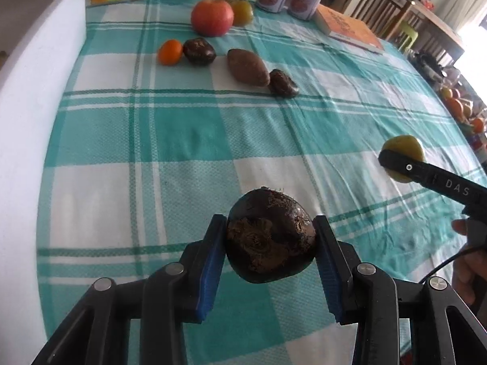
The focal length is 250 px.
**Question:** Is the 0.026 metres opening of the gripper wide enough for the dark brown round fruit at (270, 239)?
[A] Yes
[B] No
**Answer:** B

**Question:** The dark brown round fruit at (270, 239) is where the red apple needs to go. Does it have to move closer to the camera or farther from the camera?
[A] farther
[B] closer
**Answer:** B

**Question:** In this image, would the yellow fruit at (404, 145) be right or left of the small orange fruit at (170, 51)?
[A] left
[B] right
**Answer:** B

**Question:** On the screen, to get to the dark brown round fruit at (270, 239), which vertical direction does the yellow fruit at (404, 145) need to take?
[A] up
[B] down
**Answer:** B

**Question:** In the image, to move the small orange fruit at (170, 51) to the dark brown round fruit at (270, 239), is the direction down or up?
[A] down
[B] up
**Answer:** A

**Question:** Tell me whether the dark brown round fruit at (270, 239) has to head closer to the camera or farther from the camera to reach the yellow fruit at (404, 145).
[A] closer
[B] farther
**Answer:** B

